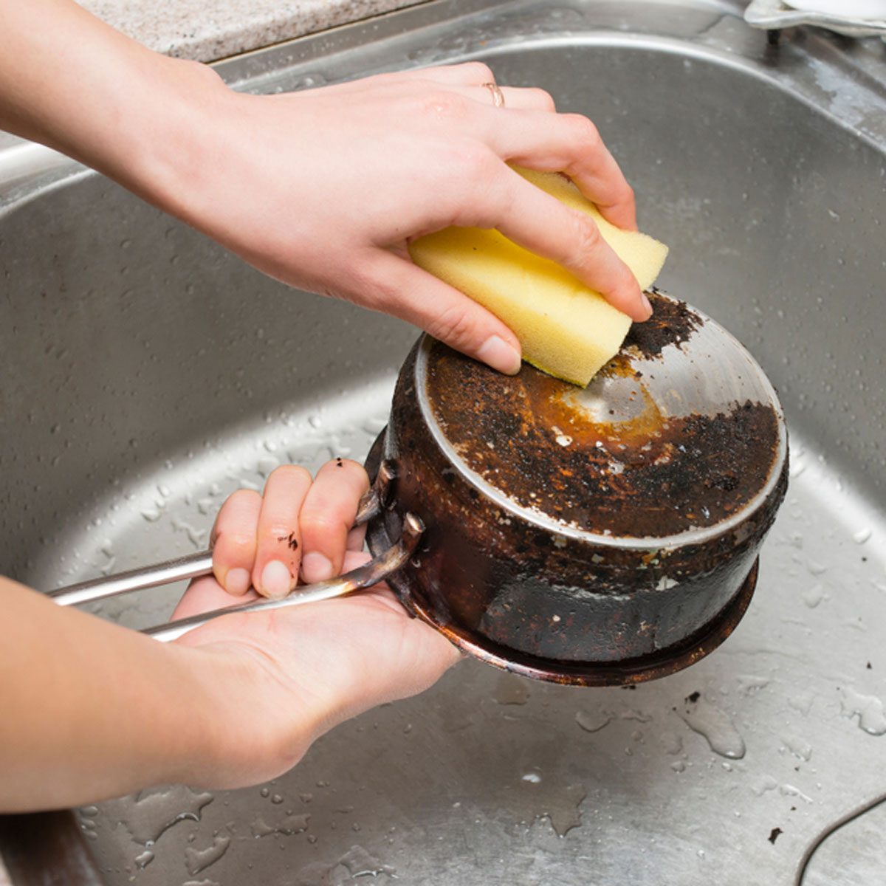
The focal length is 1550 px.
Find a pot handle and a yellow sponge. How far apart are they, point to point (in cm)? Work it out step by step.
Pot handle: pixel (293, 599), depth ≈ 58.7 cm
Yellow sponge: pixel (542, 285), depth ≈ 57.5 cm
Difference in the image plane ≈ 15.0 cm
Depth difference = 58.7 - 57.5 = 1.2 cm
Distance = √(difference in the image plane² + depth difference²) = √(15.0² + 1.2²) = 15.0 cm
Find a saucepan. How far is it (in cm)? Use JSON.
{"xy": [567, 503], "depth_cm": 54.4}
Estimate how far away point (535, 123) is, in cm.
57.9
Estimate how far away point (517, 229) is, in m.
0.557
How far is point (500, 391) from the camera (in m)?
0.579
